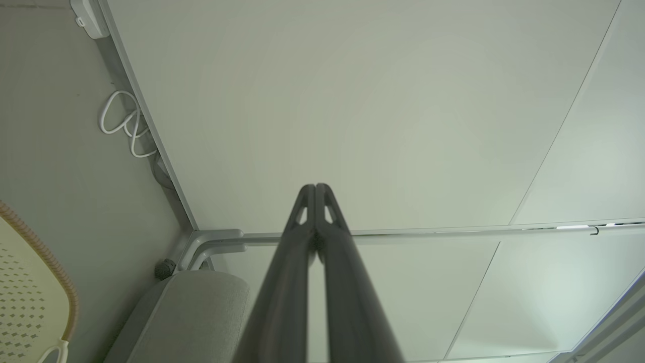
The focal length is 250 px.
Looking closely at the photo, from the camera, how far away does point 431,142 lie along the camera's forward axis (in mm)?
717

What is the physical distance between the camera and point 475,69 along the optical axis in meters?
0.608

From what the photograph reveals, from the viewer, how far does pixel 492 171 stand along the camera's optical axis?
2.513 ft

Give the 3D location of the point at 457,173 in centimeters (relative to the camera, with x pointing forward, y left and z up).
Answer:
(77.3, -42.5, 0.3)

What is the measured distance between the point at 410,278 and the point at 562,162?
2.229 ft

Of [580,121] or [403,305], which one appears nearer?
[580,121]

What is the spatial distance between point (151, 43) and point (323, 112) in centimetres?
45.1

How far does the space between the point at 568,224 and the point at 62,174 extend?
5.049ft

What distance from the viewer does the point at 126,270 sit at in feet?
2.147

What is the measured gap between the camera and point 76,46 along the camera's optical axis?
0.533 meters

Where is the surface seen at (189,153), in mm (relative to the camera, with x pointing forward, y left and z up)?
(736, 403, 64)

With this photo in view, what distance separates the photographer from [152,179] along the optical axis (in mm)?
784

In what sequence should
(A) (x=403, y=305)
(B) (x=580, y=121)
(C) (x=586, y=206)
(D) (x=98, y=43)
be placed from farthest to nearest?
(A) (x=403, y=305) → (C) (x=586, y=206) → (B) (x=580, y=121) → (D) (x=98, y=43)

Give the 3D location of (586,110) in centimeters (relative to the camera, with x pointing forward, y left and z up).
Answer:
(65.3, -73.8, 17.8)

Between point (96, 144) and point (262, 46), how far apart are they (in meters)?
0.474

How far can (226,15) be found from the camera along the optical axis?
0.547 meters

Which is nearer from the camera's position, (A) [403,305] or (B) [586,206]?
(B) [586,206]

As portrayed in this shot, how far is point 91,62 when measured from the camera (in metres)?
0.572

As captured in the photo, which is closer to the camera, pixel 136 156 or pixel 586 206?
pixel 136 156

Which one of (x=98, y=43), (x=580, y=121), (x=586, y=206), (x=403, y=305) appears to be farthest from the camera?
(x=403, y=305)

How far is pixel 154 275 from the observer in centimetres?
76.9

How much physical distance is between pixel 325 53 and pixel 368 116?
197 mm

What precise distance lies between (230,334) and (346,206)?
48.8 centimetres
